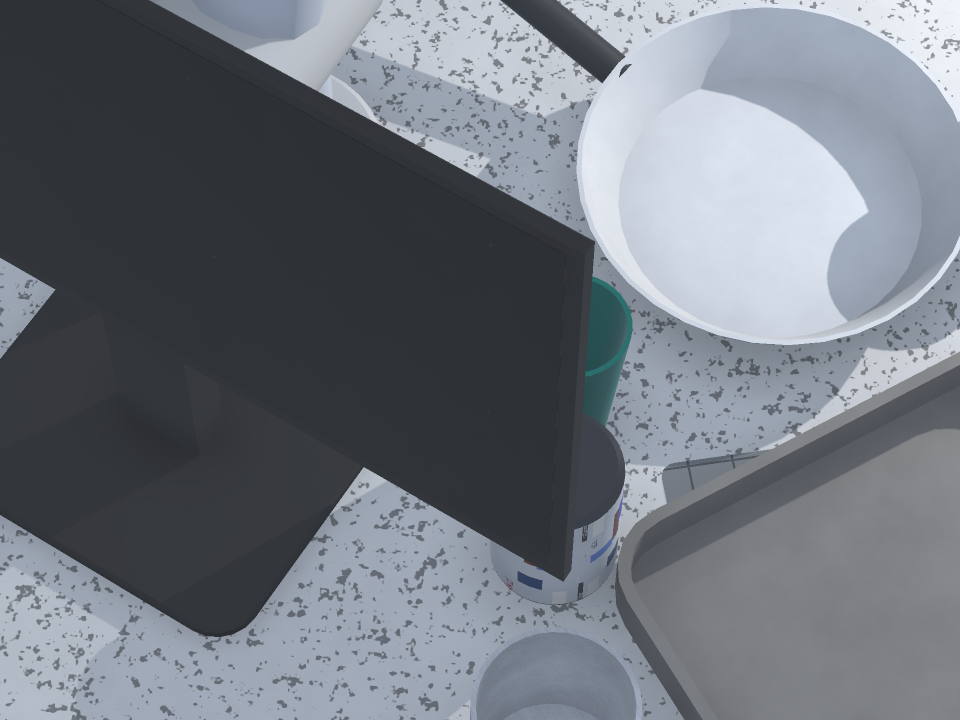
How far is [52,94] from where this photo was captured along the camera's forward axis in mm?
1466

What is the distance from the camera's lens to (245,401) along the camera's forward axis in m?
1.798

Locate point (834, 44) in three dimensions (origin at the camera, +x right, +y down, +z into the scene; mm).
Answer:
(220, -196, 1892)

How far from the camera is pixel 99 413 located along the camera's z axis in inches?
70.62

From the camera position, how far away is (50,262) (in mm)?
1642

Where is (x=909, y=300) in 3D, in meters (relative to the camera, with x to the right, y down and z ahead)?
(0.252, -0.035, 1.791)

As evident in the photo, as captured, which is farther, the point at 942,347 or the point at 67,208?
the point at 942,347

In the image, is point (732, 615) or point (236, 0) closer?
point (236, 0)

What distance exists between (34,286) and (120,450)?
130 millimetres

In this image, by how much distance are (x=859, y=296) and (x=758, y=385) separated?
8.6 centimetres

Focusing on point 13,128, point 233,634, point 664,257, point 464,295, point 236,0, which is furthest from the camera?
point 664,257

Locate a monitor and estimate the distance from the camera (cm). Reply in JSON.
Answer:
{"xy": [267, 303], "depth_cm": 152.0}

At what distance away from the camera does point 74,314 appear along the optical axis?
5.986 ft

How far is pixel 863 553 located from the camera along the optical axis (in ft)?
5.775

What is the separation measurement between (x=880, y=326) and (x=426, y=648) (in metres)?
0.342

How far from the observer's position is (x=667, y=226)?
1861mm

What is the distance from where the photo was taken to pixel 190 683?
5.660ft

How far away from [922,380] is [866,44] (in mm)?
233
